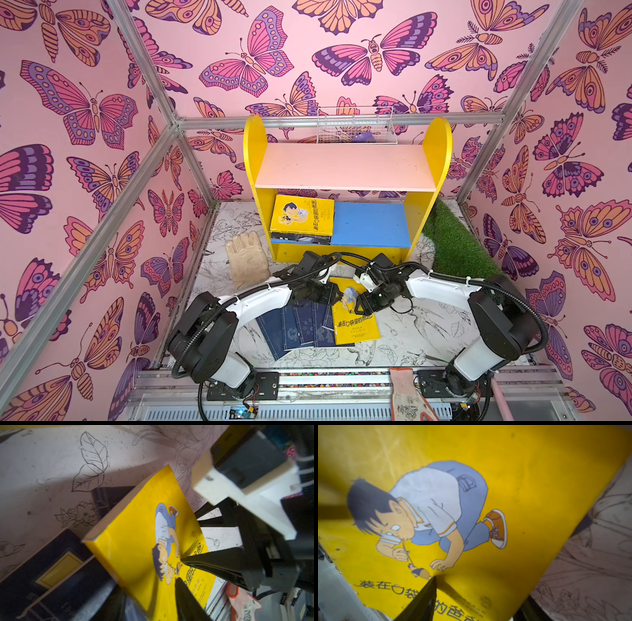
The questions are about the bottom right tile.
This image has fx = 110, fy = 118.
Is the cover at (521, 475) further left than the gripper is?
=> nope
